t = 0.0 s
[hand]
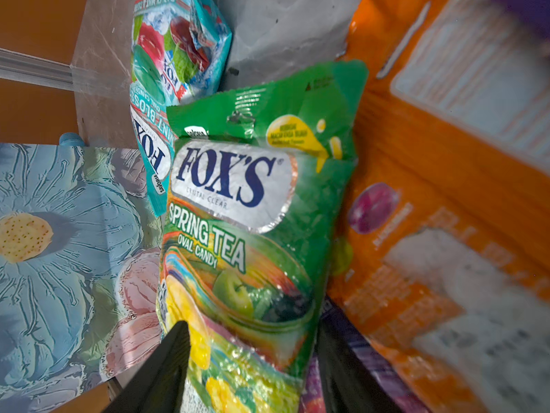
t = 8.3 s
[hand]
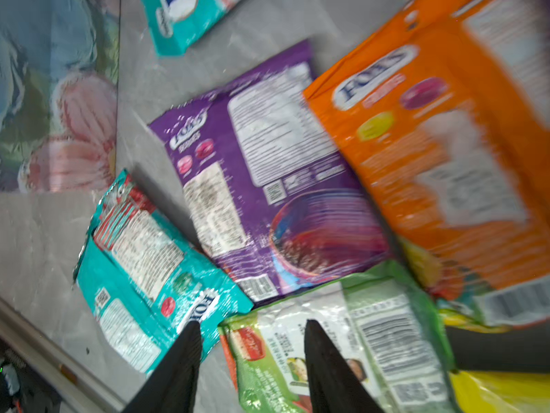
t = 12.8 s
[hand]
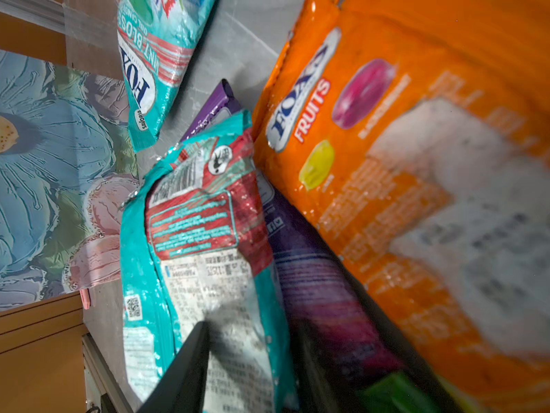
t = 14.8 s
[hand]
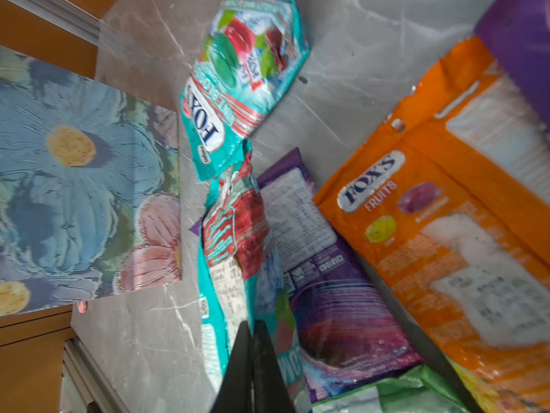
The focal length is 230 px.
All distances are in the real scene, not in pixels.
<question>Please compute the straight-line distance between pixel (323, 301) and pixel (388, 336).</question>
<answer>approx. 3.8 centimetres</answer>
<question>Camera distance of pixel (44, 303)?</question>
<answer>approx. 17.9 centimetres</answer>
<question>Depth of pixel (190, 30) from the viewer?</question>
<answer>approx. 29.8 centimetres</answer>
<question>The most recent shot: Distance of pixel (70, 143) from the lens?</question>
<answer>approx. 19.7 centimetres</answer>
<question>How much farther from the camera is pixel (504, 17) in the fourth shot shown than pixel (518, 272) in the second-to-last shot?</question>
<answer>6.1 centimetres</answer>
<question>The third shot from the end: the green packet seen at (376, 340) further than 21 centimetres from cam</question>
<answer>nope</answer>
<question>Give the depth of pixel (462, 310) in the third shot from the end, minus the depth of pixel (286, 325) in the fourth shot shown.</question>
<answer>2.7 centimetres</answer>
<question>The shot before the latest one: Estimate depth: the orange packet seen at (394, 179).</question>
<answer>approx. 6.1 centimetres</answer>
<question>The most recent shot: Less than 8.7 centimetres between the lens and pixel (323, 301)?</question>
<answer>nope</answer>
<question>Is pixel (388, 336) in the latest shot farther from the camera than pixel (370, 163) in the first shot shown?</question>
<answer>yep</answer>
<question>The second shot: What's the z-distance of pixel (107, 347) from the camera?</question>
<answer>approx. 24.2 centimetres</answer>
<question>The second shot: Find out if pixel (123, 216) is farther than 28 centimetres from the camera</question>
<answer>nope</answer>
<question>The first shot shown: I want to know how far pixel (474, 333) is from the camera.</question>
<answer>approx. 6.5 centimetres</answer>
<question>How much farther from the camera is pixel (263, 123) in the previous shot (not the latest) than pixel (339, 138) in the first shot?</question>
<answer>3.4 centimetres</answer>
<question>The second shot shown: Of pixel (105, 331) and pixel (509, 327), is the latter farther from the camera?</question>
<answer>nope</answer>
